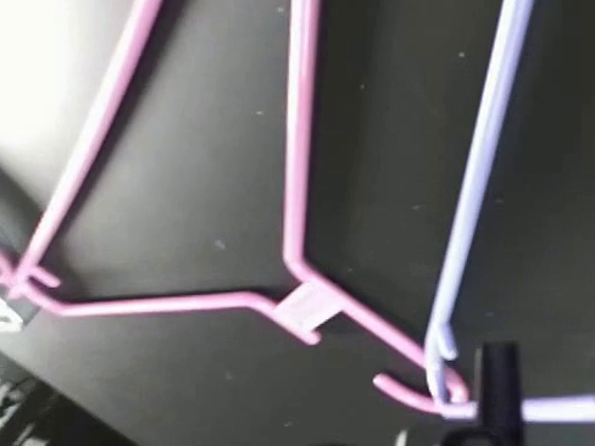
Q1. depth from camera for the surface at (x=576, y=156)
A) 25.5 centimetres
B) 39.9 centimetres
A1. A

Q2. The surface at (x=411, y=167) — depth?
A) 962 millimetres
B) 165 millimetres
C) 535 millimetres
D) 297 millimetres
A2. D

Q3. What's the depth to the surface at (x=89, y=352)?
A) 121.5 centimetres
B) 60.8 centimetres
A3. B

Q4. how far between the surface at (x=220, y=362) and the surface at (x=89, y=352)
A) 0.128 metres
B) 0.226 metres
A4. A

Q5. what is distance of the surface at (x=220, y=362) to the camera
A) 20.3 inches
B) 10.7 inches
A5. A

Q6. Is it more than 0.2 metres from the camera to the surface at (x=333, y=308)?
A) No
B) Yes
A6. B

